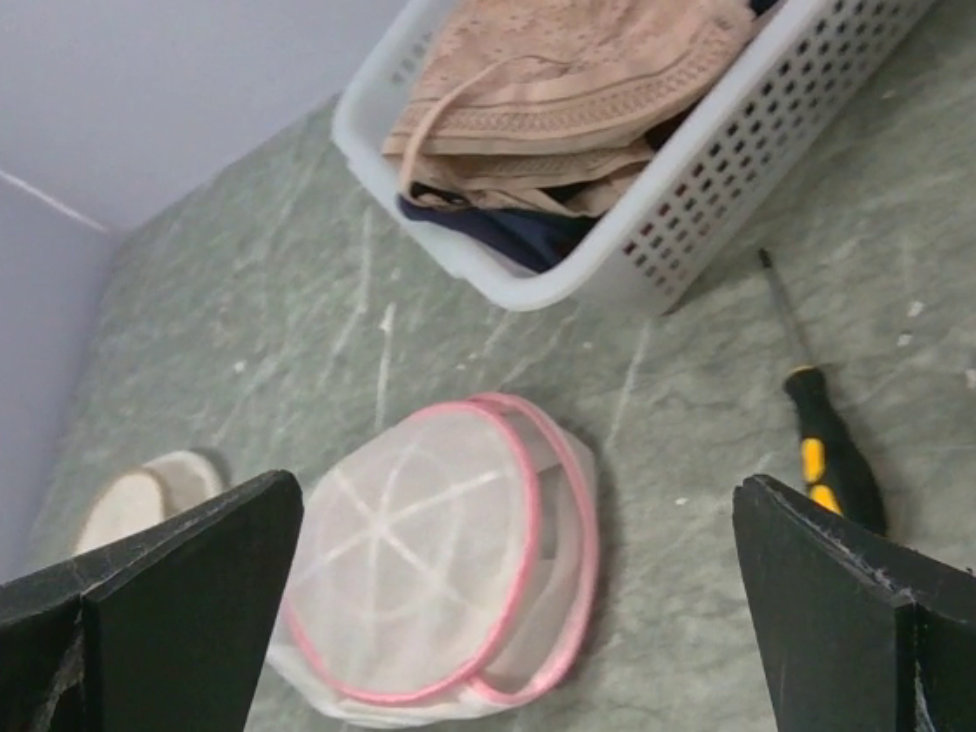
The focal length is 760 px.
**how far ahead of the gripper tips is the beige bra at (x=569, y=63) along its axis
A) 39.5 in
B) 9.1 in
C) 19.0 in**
B

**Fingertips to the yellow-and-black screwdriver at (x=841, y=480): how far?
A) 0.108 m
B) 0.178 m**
B

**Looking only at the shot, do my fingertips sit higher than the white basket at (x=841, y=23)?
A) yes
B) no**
B

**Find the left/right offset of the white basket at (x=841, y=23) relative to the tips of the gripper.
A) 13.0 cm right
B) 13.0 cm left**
A

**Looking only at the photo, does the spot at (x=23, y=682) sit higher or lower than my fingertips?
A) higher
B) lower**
B

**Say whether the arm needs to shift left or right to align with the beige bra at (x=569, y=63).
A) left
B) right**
B

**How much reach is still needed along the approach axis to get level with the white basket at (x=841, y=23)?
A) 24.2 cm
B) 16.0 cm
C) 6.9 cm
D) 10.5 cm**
A

